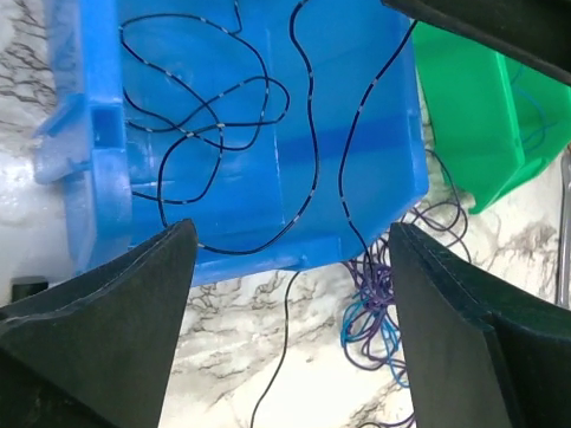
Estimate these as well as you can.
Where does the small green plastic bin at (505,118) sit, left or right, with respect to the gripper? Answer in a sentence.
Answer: With respect to the fingers, the small green plastic bin at (505,118) is located on the right.
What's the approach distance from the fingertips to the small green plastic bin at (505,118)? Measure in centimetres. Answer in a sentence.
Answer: Measured along the approach axis, the fingertips are short of the small green plastic bin at (505,118) by 17.4 centimetres.
